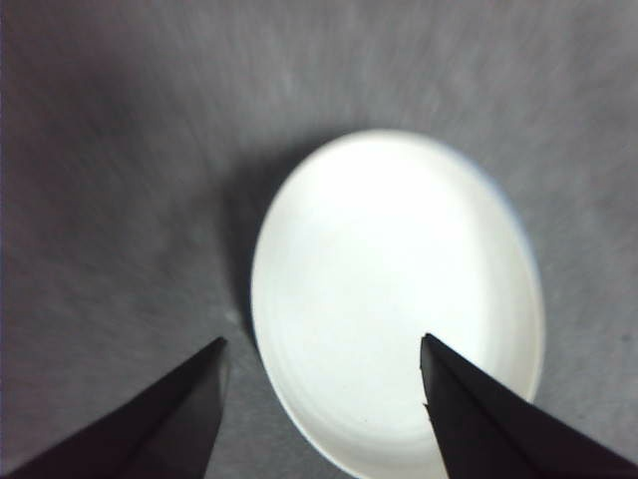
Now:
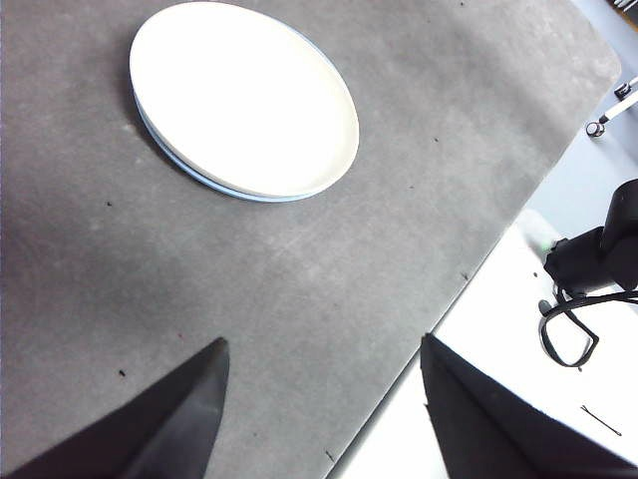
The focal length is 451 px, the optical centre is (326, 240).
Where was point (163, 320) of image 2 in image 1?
out of view
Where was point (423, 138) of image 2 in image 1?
[611, 334]
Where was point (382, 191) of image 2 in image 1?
hidden
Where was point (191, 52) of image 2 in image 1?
[338, 201]
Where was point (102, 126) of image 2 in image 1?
[198, 312]
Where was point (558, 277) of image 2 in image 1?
out of view
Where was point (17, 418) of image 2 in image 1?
out of view
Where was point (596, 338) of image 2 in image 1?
out of view
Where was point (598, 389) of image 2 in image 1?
out of view
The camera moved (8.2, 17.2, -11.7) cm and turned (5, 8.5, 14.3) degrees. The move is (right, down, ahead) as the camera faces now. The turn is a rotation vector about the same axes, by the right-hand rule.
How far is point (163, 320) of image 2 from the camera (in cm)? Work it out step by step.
In image 1: out of view, so can't triangulate
Depth by eye ≈ 32.2 cm
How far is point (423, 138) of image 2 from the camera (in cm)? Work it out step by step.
In image 1: (611, 334)
Lens distortion: small
Corrected for the turn = (611, 334) rotated by (-5, -8.5, -14.3) degrees = (546, 305)
Disparity in y = 305 - 138 = 167 px
Pixels from centre = 305 - 240 = 65 px
Depth = (focal length * move down - pixels from centre * move ahead) / disparity = (451 * 17.2 - 65 * (-11.7)) / 167 = (7757.2 - (-760.5)) / 167 = 8517.7 / 167 = 51.0 cm
